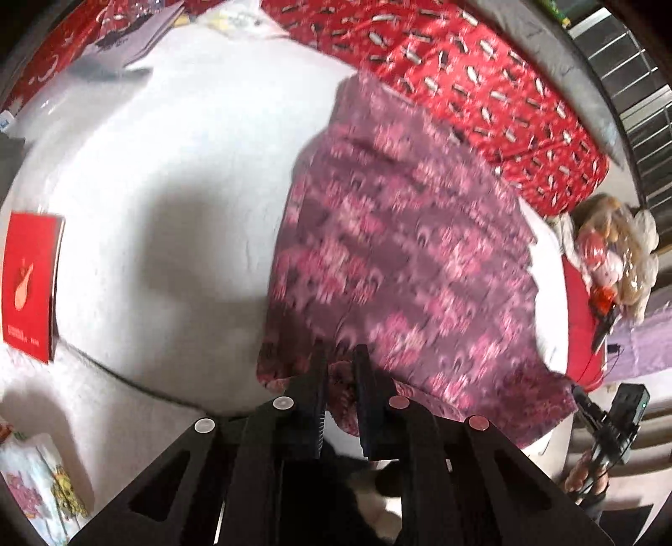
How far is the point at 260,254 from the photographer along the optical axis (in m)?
0.289

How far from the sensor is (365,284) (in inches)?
9.50

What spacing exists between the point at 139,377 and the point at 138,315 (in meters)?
0.065

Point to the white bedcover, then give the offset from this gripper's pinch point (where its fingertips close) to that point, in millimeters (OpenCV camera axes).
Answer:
(177,176), offset (-207, -168, 139)

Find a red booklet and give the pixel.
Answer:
(31, 285)

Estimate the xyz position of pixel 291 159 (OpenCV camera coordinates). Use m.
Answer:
(-0.067, -0.176, 0.348)

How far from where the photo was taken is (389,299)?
0.797 ft

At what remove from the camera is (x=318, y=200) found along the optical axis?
263mm

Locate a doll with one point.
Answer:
(608, 256)

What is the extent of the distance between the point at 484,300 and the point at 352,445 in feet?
0.799

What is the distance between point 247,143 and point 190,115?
0.389 feet

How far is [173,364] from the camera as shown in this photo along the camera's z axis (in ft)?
0.705

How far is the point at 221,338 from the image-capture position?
0.810 ft

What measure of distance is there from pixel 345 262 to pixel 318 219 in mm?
53

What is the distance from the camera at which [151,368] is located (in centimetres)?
20.2

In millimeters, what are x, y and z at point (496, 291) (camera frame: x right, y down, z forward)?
(228, 18, 317)

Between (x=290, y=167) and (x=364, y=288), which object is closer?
(x=364, y=288)

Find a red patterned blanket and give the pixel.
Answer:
[475, 79]

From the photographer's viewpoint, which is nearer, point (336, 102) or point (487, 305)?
point (487, 305)

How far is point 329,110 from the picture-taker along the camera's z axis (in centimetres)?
42.2
